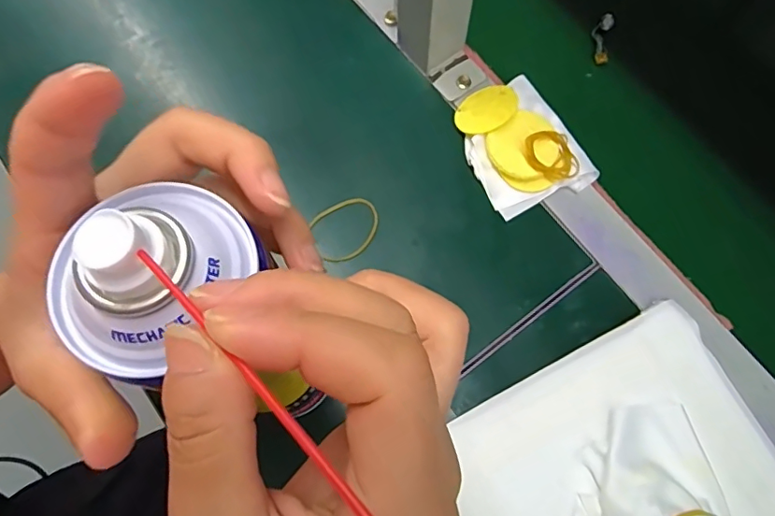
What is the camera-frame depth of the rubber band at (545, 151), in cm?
38.7
